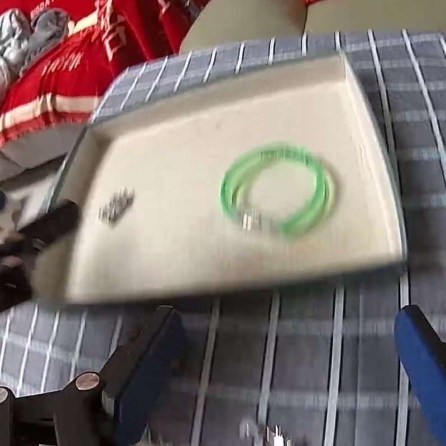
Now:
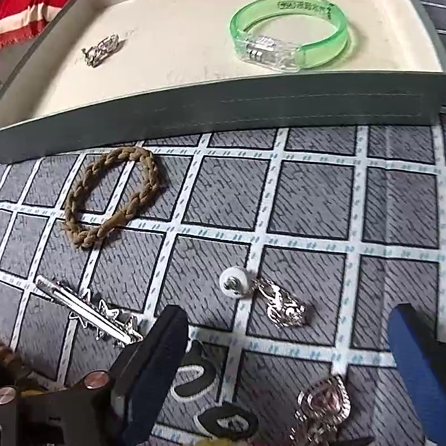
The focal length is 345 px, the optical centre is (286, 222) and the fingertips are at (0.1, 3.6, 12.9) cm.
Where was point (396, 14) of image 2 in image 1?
[367, 159]
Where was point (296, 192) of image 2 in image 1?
[288, 356]
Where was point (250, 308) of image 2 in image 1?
[262, 442]
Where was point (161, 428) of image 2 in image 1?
out of view
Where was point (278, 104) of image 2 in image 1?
[267, 289]
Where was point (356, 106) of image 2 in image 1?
[333, 278]
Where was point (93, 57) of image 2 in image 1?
[109, 216]
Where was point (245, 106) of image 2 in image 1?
[244, 286]
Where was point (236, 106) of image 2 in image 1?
[237, 287]
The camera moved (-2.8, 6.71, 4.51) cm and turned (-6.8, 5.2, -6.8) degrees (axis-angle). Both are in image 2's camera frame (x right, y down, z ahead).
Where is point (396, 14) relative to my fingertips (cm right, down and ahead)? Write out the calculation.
In image 1: (367, 159)
Lens distortion: too large to triangulate
Depth by eye ~ 19.7 cm
Right of the camera ~ 7.6 cm
Down from the camera ~ -14.4 cm
Offset = (right, down, depth) - fingertips = (7.6, -14.4, 19.7) - (0.1, 3.6, 12.9) = (7.5, -18.0, 6.8) cm
If I closed now, would that point be between the fingertips? no
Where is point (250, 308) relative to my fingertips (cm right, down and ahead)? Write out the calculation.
In image 1: (262, 442)
Lens distortion: too large to triangulate
Depth by eye ~ 13.0 cm
Right of the camera = (x - centre x) * depth / focal length = (250 - 286) * 13.0 / 345 = -1.4 cm
Down from the camera = (y - centre y) * depth / focal length = (308 - 222) * 13.0 / 345 = 3.2 cm
Offset = (right, down, depth) - fingertips = (-1.4, 3.2, 13.0) - (0.1, 3.6, 12.9) = (-1.5, -0.4, 0.1) cm
If I closed now, would that point be between the fingertips? yes
